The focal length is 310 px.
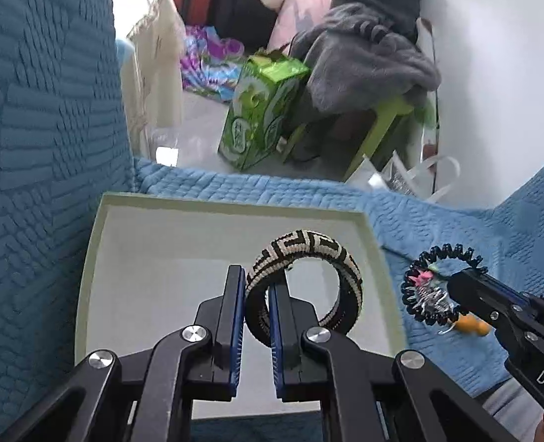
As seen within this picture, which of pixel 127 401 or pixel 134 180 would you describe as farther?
pixel 134 180

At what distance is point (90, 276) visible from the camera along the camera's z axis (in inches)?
7.59

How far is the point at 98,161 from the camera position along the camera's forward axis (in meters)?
0.249

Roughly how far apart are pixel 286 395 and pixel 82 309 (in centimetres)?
16.5

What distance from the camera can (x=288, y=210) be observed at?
0.274 meters

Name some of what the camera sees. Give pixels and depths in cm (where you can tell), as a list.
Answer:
- black-and-cream patterned bangle [312, 247]
- open pale green box [232, 210]: 26.3 cm

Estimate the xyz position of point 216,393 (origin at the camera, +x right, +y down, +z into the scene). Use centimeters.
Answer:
(-1.3, 4.4, 6.9)

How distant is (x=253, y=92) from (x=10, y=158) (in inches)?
28.70

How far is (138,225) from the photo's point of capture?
249mm

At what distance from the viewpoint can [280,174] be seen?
1035mm

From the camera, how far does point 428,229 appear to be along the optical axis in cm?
47.4

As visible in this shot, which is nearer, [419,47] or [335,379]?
[335,379]

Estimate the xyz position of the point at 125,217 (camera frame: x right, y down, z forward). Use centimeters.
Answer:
(-12.5, -0.1, 24.2)

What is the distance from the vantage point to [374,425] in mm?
51

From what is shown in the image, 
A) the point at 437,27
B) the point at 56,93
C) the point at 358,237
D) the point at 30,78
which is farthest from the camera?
the point at 437,27

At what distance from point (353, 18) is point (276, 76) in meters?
0.272

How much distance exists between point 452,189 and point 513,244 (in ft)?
1.117

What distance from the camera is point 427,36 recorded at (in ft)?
2.701
